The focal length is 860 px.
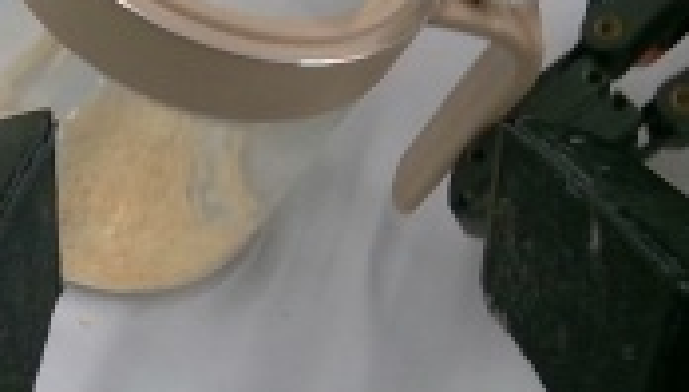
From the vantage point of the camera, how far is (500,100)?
7.27 inches

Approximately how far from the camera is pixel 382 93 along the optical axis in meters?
0.265

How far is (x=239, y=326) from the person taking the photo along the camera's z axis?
0.206 meters

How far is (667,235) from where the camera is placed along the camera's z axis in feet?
0.273

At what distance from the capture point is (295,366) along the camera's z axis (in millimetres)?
208

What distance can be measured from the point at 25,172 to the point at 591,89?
12.4 cm

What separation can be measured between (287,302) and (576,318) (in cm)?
12.8

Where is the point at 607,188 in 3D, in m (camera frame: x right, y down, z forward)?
(0.026, -0.001, 0.092)

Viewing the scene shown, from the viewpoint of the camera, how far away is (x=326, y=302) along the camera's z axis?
8.70 inches

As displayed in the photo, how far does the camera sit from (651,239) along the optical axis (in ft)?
0.274

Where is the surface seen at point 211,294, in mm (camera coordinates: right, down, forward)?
(-33, 24, 207)

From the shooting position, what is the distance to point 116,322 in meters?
0.192

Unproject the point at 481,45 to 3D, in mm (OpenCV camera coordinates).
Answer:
(43, -50, 295)

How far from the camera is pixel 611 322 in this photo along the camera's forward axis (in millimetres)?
88
